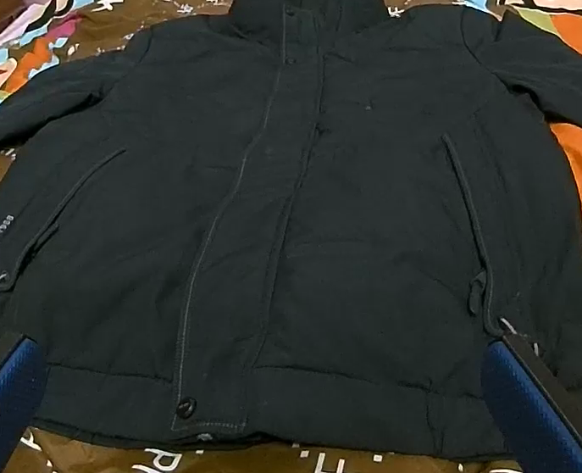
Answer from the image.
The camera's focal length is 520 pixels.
larger camera distance the surface at (x=126, y=200) or the surface at (x=3, y=275) ... surface at (x=126, y=200)
the surface at (x=126, y=200) to the surface at (x=175, y=88) dist (millimeters) ... 229
the surface at (x=401, y=233) vs the surface at (x=268, y=464) farther ... surface at (x=401, y=233)
the surface at (x=62, y=48) camera distance (millimeters) ... 948
the surface at (x=303, y=127) to the surface at (x=3, y=275) straight line (millimeters) ... 301
distant one of the surface at (x=303, y=127), the surface at (x=175, y=88) ... surface at (x=175, y=88)
the surface at (x=401, y=233) ↔ the surface at (x=268, y=464) distance (millimeters) ... 171
